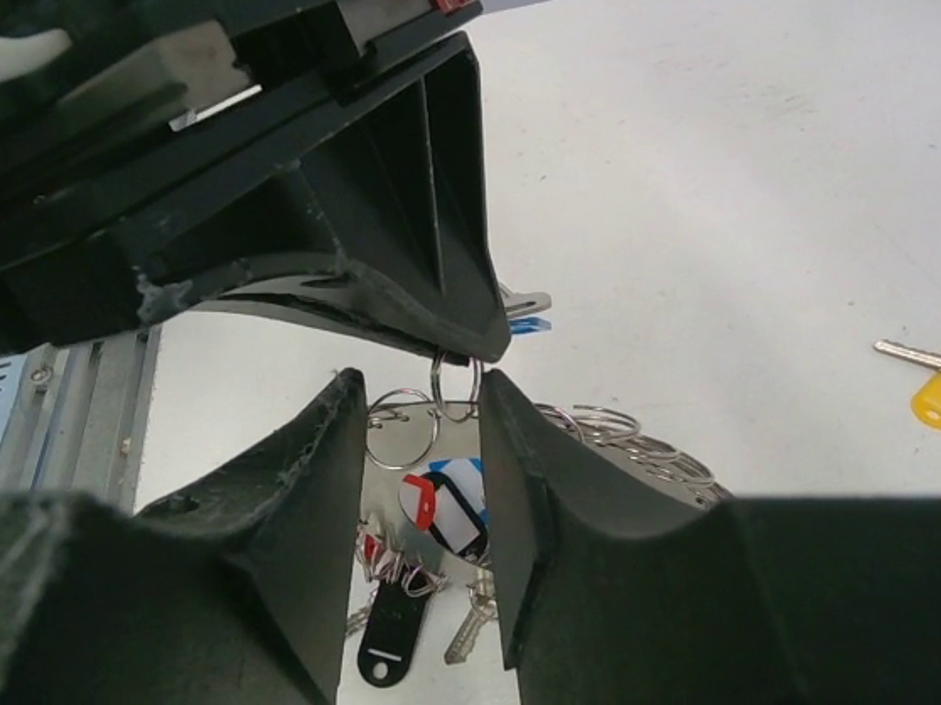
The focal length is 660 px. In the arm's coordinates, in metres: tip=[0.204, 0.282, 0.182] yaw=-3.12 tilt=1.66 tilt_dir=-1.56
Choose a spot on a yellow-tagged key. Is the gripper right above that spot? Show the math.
Yellow-tagged key: at (938, 405)
Spot straight below the gripper: (422, 382)
Error right in the image: about 0.217 m
Error up in the image: about 0.090 m (measured parallel to the ground, though from here the point appears below the landing spot)
Image right, in the arm's axes = (cos(yaw), sin(yaw)) = (cos(-3.12), sin(-3.12)) = (-1.000, -0.022)
Image up, in the arm's axes = (-sin(yaw), cos(yaw)) = (0.022, -1.000)
Move = error right * image right + error up * image up = 0.217 * (-1.000, -0.022) + 0.090 * (0.022, -1.000) = (-0.215, -0.095) m
Target = tip + move = (0.204, 0.282) + (-0.215, -0.095) = (-0.011, 0.187) m
Distance to move = sqrt((-0.215)^2 + (-0.095)^2) = 0.235 m
Lined up (within 0.02 m)? 0.235 >= 0.02, so no
